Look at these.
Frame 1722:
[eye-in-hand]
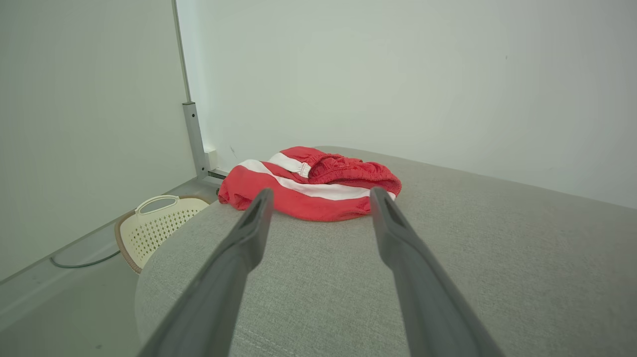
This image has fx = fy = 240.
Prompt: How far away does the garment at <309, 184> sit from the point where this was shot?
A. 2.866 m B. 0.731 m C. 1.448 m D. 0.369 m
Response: D

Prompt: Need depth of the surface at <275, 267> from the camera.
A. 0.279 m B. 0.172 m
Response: A

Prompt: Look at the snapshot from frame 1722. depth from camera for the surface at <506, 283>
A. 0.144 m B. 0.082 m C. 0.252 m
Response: C

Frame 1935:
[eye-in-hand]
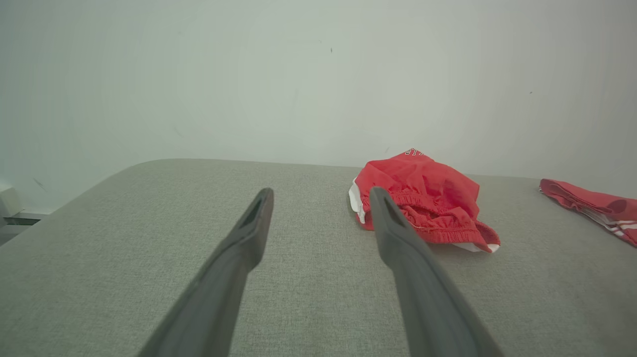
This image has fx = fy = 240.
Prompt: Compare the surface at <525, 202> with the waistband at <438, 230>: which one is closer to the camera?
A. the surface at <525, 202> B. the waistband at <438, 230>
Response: B

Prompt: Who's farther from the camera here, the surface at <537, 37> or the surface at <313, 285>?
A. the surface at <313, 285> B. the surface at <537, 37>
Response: B

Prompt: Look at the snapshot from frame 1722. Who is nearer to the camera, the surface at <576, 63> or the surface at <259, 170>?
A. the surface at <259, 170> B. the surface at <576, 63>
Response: A

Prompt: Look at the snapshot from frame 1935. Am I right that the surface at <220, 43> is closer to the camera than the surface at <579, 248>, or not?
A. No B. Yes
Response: A

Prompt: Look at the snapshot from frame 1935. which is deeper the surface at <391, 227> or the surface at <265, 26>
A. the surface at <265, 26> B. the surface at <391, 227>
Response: A

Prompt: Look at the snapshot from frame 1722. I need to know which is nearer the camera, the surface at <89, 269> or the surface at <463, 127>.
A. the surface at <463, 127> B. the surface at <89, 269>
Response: A

